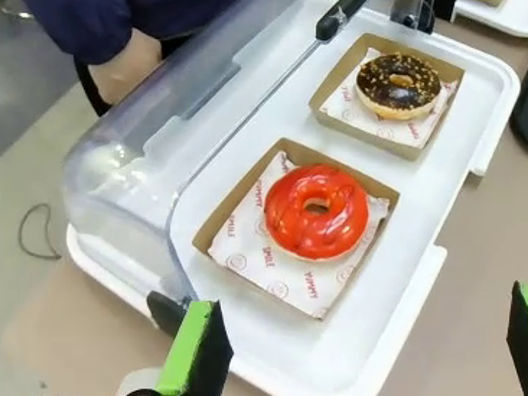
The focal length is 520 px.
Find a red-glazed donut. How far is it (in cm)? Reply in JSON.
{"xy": [316, 208], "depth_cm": 47.4}
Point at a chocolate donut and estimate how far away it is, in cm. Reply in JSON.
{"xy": [396, 83], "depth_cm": 56.1}
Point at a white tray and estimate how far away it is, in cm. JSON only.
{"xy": [325, 367], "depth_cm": 39.8}
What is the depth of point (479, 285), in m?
0.455
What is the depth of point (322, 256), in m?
0.434
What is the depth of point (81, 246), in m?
0.430
